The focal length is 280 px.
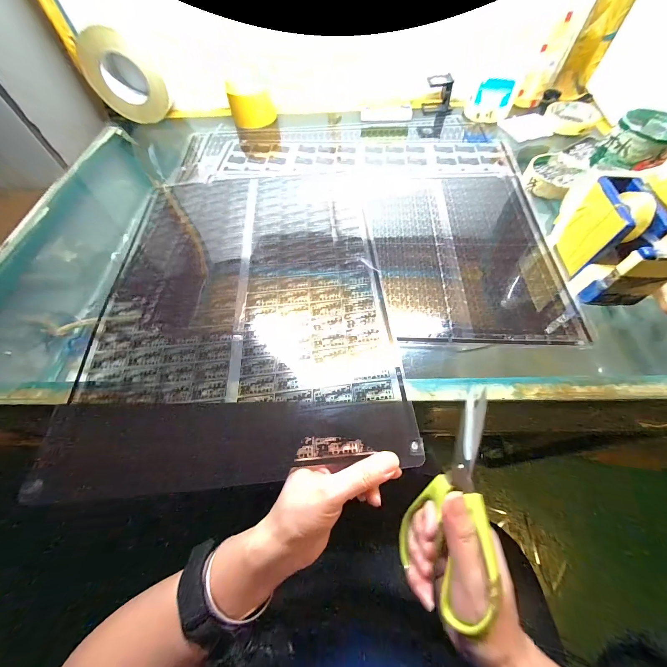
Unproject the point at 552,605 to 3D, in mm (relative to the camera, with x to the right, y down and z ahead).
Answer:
(603, 751, 774)

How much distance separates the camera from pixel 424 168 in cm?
46.2

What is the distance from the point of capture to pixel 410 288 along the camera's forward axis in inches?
13.24

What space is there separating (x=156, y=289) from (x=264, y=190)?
0.737 ft

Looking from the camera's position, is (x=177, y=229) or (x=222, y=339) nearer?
(x=222, y=339)

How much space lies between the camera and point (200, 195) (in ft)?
1.458

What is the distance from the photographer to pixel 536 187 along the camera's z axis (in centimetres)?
41.9

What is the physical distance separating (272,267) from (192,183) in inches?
9.80

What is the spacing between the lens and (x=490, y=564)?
0.185 metres

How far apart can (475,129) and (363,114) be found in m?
0.215

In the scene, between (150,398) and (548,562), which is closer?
(150,398)

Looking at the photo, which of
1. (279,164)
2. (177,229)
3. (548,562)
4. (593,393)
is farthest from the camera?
(548,562)

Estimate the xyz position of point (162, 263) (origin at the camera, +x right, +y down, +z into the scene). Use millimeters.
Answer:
(-225, -93, 371)

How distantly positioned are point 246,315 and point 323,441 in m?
0.170

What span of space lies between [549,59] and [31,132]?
1.215m

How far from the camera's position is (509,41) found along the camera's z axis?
517mm

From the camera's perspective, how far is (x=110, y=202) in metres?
0.638

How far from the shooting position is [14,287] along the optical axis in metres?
0.428

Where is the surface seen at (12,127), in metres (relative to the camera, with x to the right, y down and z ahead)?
(-0.819, -0.526, 0.717)

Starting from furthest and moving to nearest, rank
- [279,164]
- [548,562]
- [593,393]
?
[548,562]
[279,164]
[593,393]

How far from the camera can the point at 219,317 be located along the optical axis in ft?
1.064

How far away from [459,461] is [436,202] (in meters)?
0.355
